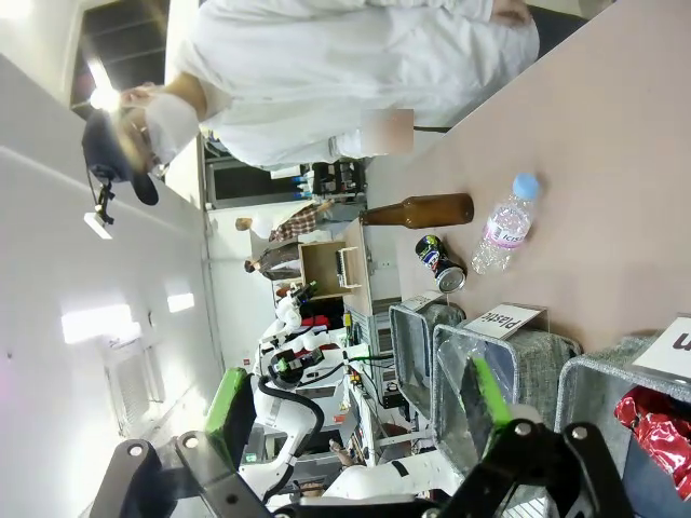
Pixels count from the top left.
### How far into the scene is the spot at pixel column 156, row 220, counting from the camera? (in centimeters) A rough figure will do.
349 centimeters.

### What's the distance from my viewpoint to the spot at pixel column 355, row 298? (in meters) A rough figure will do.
2.51 meters.

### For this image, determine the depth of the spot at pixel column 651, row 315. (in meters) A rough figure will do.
0.28 meters.

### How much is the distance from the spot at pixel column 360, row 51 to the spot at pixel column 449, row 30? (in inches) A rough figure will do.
6 inches.

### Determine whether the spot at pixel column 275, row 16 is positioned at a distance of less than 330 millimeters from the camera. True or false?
False.

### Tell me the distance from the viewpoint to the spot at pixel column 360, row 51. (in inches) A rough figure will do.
22 inches.

